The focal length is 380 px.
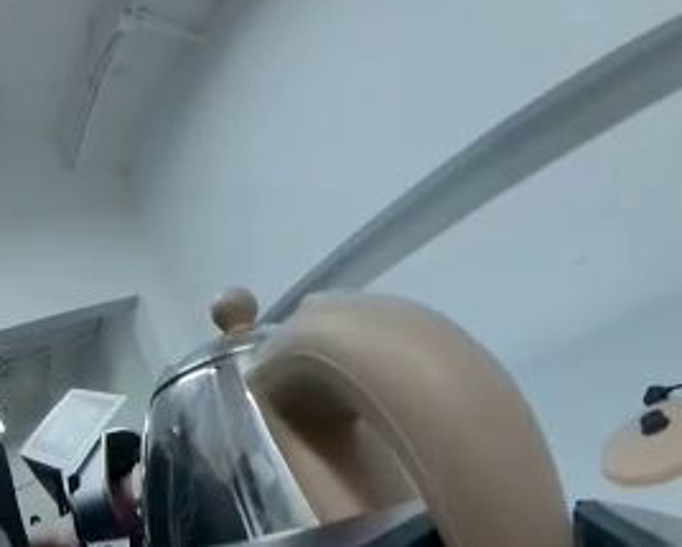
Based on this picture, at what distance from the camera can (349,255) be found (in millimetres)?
1676

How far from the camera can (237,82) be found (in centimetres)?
188.9

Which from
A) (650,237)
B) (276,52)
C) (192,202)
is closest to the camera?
(650,237)

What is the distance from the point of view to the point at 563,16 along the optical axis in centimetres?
87.2

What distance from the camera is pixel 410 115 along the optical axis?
1256mm

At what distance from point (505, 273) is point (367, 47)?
956mm

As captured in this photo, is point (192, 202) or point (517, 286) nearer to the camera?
point (517, 286)

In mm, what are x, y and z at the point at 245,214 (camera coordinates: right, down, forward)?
(-448, -269, 1937)

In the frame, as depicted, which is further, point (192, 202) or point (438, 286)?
point (192, 202)

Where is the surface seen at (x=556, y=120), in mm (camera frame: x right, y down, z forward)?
(623, -502, 1037)

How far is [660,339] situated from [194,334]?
96.83 inches

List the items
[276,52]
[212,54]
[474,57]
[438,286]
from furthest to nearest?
[212,54] > [276,52] > [438,286] > [474,57]

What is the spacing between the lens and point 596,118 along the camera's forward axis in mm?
949

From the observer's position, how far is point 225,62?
6.412 feet

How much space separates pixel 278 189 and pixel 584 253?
1.267m

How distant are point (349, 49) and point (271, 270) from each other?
97.4 cm

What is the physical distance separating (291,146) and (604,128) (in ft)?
3.953

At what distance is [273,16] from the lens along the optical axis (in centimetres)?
169.3

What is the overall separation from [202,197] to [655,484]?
2.279 meters

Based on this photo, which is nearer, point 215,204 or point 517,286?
point 517,286

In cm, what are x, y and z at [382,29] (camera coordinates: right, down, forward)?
(8.5, -86.2, 130.2)

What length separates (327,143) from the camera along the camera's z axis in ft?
5.003

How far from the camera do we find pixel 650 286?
892 millimetres
